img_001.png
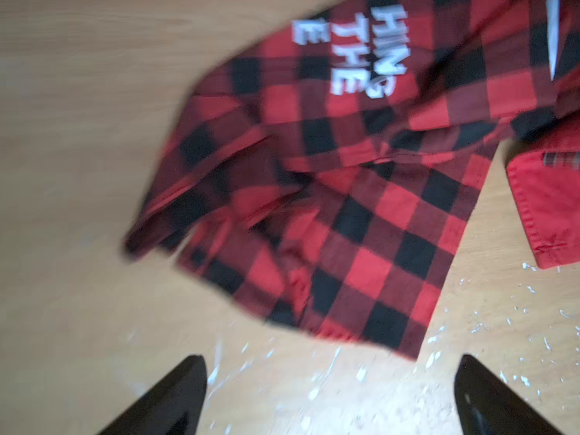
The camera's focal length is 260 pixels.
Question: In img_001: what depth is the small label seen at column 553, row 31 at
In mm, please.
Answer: Maybe 214mm.

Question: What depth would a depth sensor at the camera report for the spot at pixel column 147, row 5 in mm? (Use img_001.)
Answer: Its depth is about 333mm.

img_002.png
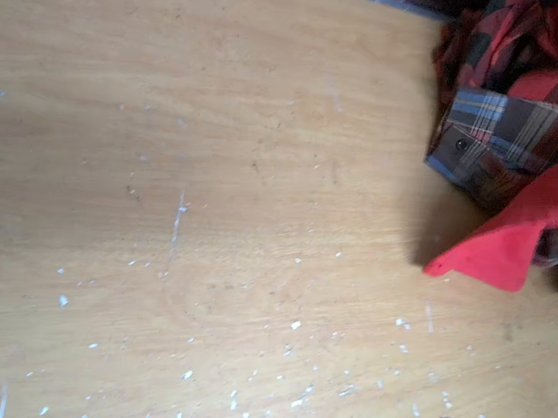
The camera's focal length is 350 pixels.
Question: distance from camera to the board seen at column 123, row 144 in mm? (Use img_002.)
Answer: Roughly 294mm.

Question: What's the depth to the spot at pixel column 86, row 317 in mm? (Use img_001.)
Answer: Approximately 269mm.

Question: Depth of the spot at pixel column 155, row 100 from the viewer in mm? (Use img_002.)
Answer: The camera is 320mm from the spot at pixel column 155, row 100.

